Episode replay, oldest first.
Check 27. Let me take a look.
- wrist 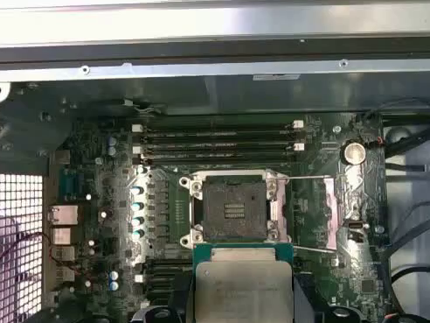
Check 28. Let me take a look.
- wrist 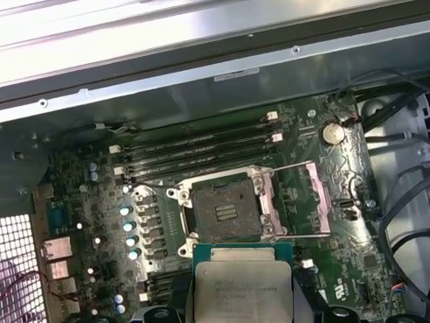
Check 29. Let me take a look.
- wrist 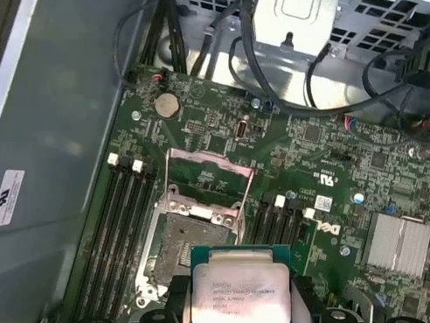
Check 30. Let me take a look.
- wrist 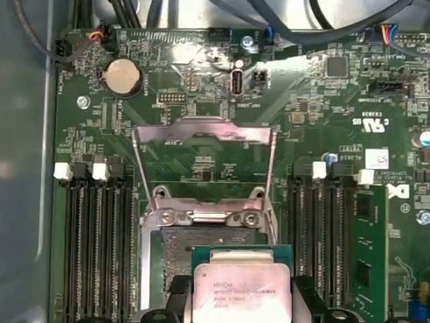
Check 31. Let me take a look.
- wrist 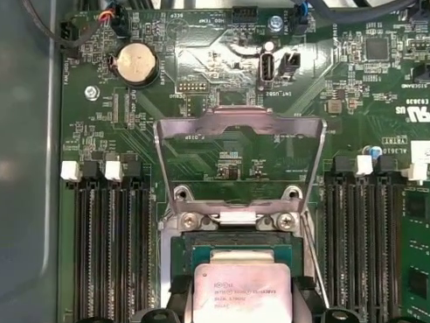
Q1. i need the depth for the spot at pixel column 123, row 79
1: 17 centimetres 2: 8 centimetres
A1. 1

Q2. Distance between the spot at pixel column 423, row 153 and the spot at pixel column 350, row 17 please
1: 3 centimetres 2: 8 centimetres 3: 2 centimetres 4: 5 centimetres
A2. 2

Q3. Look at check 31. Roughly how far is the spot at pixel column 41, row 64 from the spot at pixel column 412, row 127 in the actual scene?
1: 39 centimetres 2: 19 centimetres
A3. 2

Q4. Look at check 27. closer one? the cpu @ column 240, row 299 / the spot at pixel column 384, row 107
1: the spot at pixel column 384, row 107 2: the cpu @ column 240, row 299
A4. 2

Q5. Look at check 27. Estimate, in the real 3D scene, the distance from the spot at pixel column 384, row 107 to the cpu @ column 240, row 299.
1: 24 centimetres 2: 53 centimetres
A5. 1

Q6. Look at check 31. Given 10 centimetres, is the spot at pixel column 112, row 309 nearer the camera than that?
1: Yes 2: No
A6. 2

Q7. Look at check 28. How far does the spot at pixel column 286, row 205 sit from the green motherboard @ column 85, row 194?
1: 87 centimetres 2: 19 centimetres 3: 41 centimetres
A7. 2

